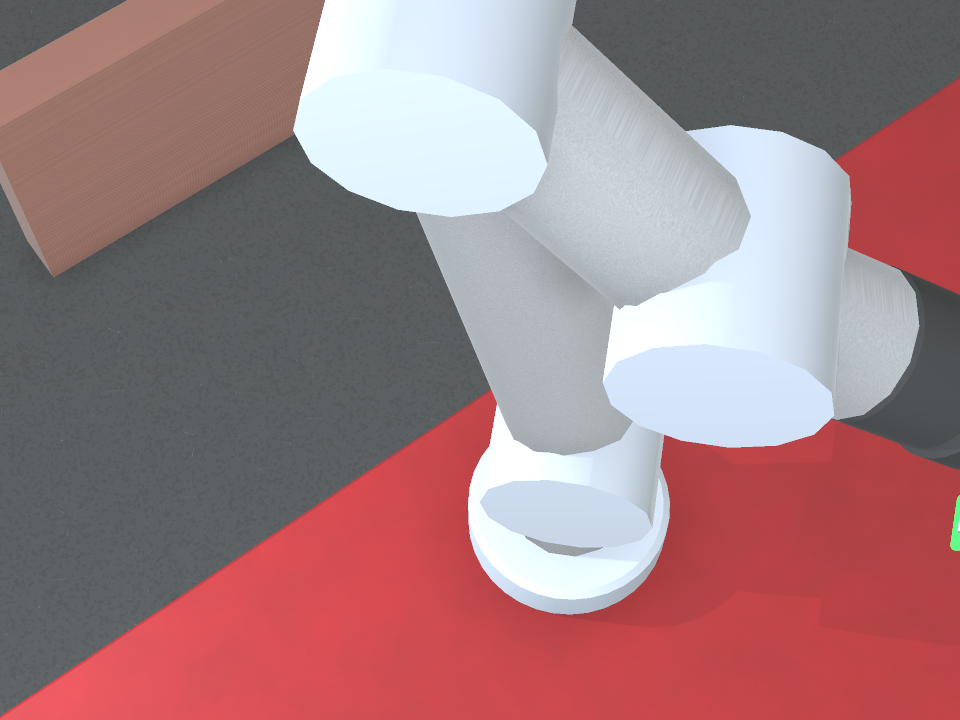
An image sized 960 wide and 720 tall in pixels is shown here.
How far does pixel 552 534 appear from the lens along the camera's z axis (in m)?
0.896

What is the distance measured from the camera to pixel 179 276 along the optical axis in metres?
2.150

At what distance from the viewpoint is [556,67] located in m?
0.588

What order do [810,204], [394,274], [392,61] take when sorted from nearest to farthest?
[392,61] < [810,204] < [394,274]

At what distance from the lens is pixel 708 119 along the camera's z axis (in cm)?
225.6

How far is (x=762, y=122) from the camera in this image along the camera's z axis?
2254 millimetres

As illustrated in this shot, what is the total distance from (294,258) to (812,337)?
5.184ft

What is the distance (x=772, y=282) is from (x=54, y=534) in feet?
4.975

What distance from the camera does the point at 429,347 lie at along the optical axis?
6.911ft

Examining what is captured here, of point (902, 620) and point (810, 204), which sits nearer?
point (810, 204)

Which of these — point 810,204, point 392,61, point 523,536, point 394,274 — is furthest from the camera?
point 394,274

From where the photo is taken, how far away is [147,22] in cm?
191.8

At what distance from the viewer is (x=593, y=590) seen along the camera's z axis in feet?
3.132

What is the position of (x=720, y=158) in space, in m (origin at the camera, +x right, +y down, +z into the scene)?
(0.092, -0.077, 0.650)

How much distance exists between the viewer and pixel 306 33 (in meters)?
2.085

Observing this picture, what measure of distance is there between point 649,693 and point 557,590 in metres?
0.080

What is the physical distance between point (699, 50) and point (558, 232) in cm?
174.5

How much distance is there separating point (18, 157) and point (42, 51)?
0.122 metres

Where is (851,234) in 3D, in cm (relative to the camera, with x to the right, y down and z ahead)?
(23.8, -8.0, 109.6)

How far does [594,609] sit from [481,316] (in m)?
0.309

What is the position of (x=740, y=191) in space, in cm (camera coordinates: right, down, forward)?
(9.8, -6.3, 64.2)

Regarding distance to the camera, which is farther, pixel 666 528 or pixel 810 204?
pixel 666 528

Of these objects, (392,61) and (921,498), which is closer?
(392,61)
